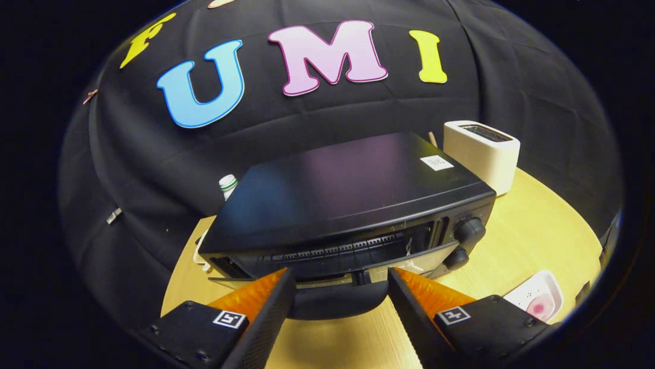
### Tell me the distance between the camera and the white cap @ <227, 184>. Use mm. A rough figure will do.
approximately 346 mm

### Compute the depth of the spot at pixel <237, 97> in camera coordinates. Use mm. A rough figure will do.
approximately 525 mm

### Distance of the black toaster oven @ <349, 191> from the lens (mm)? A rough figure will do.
approximately 203 mm

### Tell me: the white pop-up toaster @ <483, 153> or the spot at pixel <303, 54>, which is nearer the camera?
the white pop-up toaster @ <483, 153>

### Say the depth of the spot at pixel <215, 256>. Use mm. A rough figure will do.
approximately 169 mm

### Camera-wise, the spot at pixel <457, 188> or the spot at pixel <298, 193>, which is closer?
the spot at pixel <457, 188>

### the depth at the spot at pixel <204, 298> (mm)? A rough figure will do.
approximately 298 mm

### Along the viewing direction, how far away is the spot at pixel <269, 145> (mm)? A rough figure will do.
approximately 630 mm

